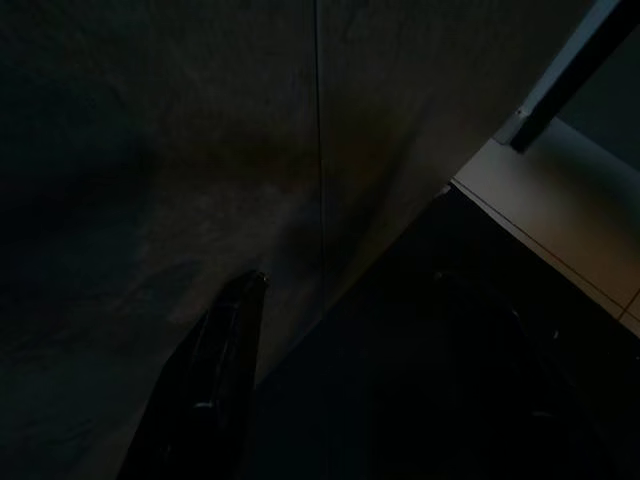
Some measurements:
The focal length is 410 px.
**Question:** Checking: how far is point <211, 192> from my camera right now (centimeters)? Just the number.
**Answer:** 18.6

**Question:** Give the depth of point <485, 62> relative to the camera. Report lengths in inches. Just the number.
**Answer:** 15.2

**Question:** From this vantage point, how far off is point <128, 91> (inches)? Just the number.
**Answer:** 4.5

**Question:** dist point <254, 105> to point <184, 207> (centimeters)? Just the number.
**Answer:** 5.3

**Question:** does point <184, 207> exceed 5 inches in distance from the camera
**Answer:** Yes.

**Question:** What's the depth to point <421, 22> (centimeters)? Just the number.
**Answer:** 23.2

